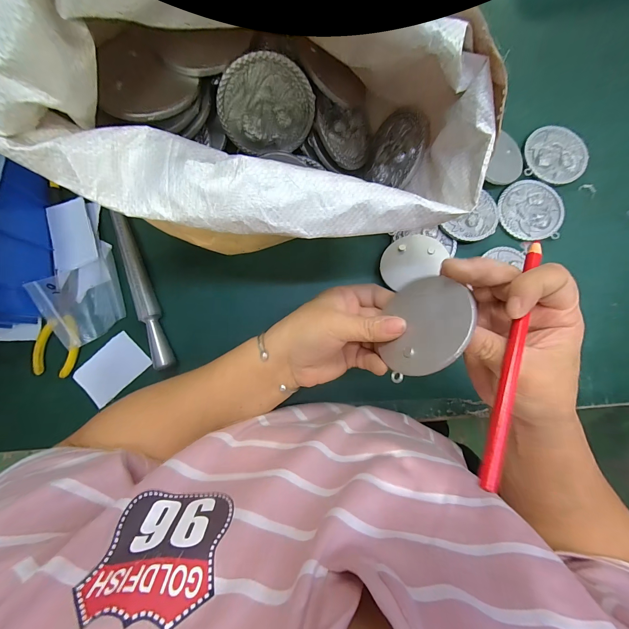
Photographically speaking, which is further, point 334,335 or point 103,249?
point 103,249

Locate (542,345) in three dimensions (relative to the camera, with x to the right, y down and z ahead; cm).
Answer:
(14.6, 2.0, 18.2)

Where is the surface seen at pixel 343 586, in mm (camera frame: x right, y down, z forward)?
(13, 127, 132)

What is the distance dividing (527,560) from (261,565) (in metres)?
0.140

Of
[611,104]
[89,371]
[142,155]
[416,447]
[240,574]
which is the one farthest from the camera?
[611,104]

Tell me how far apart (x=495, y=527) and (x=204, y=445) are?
0.195 meters

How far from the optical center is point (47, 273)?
0.330 metres

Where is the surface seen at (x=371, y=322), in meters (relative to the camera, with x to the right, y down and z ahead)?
(0.043, 0.006, 0.215)

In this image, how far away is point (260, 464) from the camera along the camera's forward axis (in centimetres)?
19.6

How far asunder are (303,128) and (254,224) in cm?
12.4

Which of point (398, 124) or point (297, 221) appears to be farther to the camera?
point (398, 124)

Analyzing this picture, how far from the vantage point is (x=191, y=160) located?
0.165m

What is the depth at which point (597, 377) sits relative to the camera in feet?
1.059

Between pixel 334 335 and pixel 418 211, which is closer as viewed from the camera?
pixel 418 211

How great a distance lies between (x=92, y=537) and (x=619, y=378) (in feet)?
1.607

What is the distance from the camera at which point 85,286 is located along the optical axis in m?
0.340

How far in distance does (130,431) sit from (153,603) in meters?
0.140

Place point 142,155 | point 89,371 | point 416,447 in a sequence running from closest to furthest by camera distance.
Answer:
point 142,155 → point 416,447 → point 89,371

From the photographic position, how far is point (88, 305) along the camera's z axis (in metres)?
0.331

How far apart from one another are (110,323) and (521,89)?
593 millimetres

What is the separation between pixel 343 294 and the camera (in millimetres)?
242

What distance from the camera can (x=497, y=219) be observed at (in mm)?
338

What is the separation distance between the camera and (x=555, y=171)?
343mm
